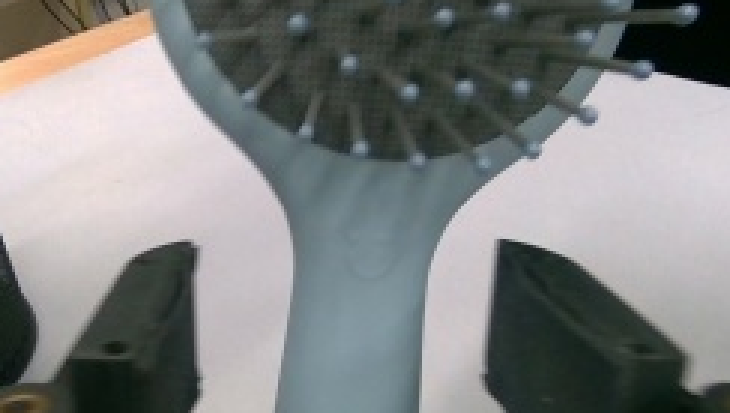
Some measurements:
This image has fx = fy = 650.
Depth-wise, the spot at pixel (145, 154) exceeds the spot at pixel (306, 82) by 24 cm.
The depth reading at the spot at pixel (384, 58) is 9 cm.
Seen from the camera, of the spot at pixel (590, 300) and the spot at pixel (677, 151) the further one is the spot at pixel (677, 151).
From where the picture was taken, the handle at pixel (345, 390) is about 10 cm away.
